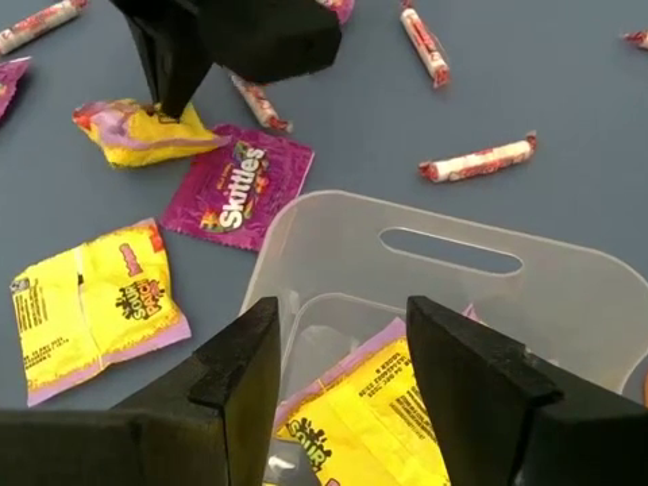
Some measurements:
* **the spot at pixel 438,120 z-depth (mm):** 294
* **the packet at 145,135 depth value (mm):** 250
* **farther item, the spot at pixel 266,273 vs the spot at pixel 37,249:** spot at pixel 37,249
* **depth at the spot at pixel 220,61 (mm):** 186
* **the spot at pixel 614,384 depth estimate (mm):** 161
